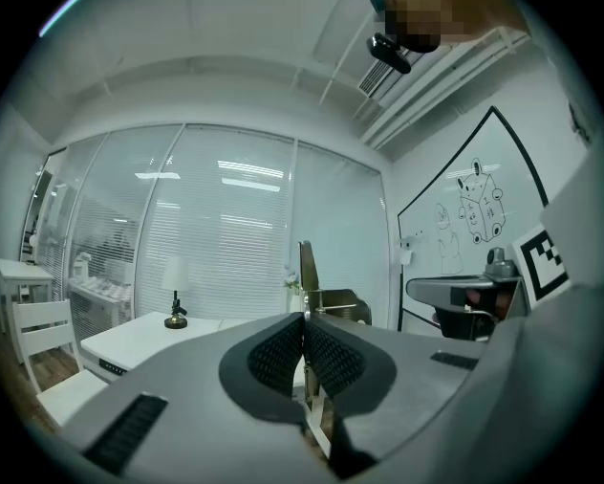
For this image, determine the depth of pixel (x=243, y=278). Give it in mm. around 944 mm
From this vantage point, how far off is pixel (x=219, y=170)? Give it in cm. around 101.0 cm
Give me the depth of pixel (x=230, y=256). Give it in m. around 0.942 m
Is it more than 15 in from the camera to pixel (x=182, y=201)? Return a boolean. true
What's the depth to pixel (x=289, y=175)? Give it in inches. around 47.3 in
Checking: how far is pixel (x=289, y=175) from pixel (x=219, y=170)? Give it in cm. around 58.7 cm
